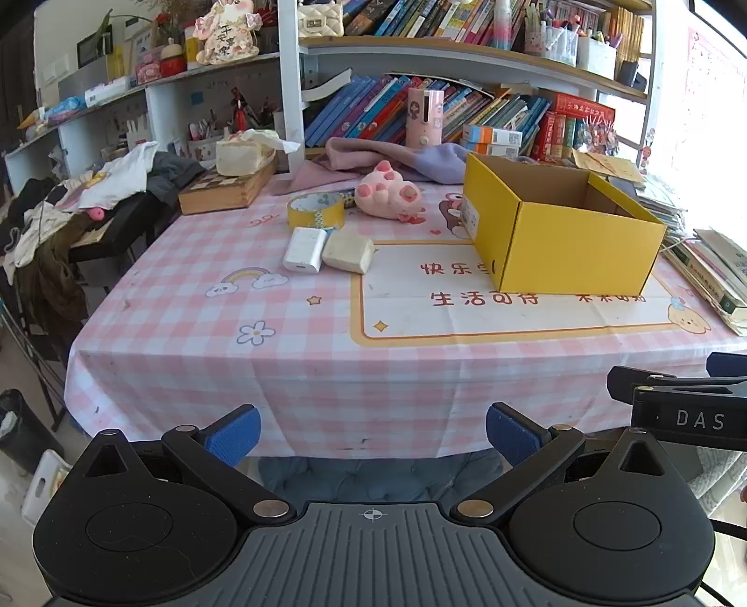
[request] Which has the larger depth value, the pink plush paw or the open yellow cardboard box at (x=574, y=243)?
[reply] pink plush paw
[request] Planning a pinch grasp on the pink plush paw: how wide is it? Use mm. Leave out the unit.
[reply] 101
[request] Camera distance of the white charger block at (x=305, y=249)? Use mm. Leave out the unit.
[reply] 408
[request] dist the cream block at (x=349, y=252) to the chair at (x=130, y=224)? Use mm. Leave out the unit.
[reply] 533
